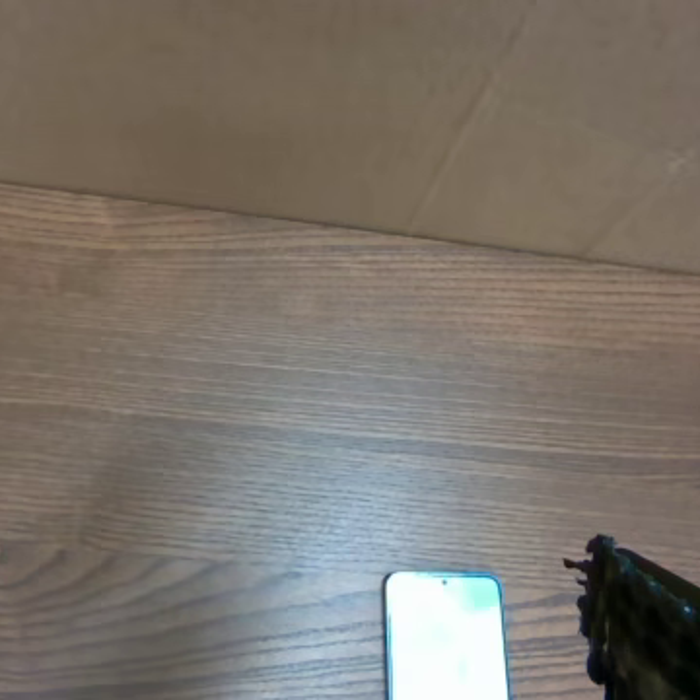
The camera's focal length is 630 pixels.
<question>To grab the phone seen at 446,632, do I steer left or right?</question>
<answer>Should be right.</answer>
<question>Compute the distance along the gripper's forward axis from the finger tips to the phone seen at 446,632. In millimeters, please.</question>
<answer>204 mm.</answer>
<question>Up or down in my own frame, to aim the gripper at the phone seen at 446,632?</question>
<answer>Shift down.</answer>
